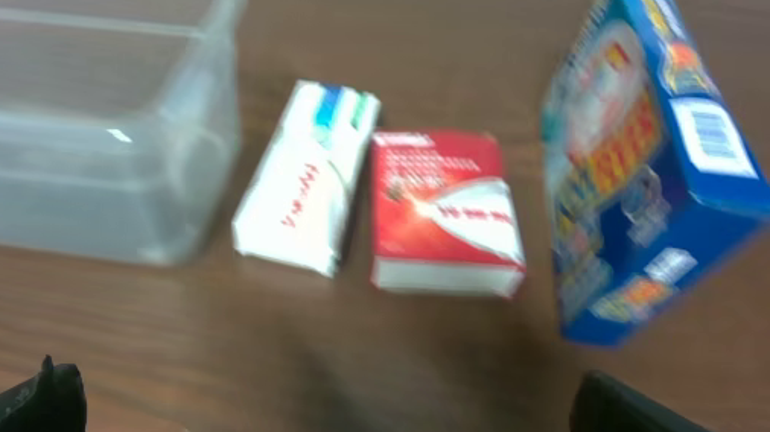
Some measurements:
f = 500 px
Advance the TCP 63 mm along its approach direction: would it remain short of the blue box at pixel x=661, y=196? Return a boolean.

True

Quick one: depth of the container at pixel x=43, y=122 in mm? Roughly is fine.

About 187 mm.

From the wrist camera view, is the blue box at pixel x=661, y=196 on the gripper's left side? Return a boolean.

False

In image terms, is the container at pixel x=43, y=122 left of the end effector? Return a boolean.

True

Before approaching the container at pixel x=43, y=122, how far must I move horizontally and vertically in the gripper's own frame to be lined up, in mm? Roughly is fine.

Left by 109 mm, up by 30 mm.

